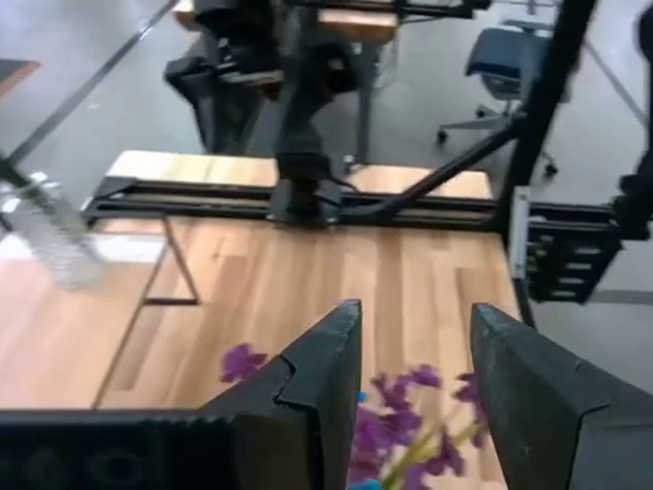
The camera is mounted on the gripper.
**To help someone find the vase at column 42, row 218, should I tell them to look left of the purple flower at column 241, row 361 in the image?**
Yes

**If the items were numbered upward starting from the bottom of the picture, which of the purple flower at column 241, row 361 or the vase at column 42, row 218 gets the larger number?**
The vase

**If you trim the photo inward from its left edge, which gets cut off first, the vase at column 42, row 218 or the purple flower at column 241, row 361?**
The vase

**If the image were displayed upside down on a monitor, which of the purple flower at column 241, row 361 or the vase at column 42, row 218 would a viewer see further up the screen?**
The purple flower

